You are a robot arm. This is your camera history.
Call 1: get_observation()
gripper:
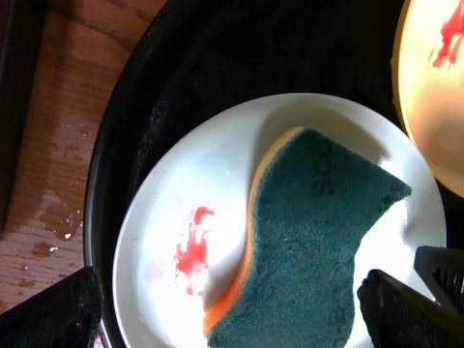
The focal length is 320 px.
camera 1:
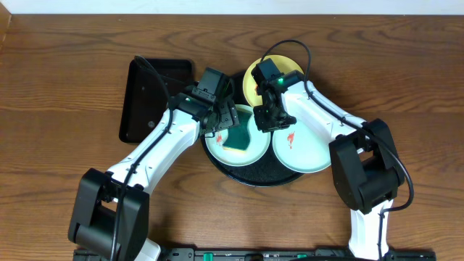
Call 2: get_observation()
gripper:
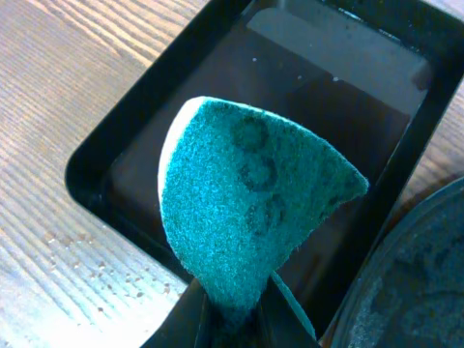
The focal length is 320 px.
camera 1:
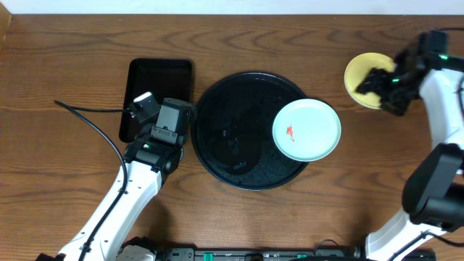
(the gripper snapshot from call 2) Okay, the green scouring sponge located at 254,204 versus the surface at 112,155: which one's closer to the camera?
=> The green scouring sponge located at 254,204.
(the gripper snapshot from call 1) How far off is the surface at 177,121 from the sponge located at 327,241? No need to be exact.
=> 10 cm.
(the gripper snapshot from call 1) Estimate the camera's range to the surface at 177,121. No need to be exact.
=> 16 cm.
